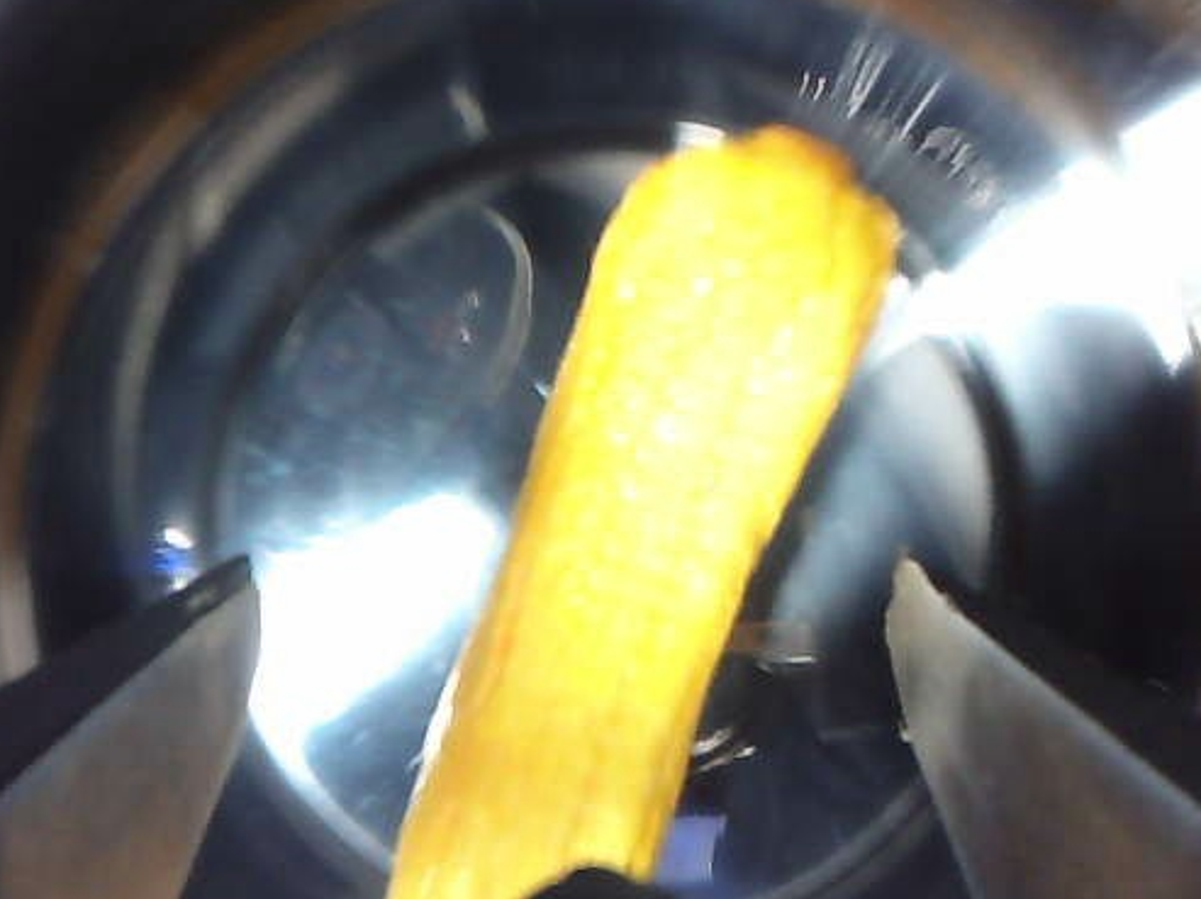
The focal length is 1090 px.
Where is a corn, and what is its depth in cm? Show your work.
Location: (671, 522)
Edges: (514, 520), (741, 597)
Apparent size = √((741 - 514)² + (597 - 520)²) = 240 px
Physical size ≈ 3.0 cm
Depth = focal length · physical size / apparent size = 1090 · 3.0 / 240 = 13.6 cm
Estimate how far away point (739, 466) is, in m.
0.133
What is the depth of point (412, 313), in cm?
19.2
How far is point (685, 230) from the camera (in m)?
0.136
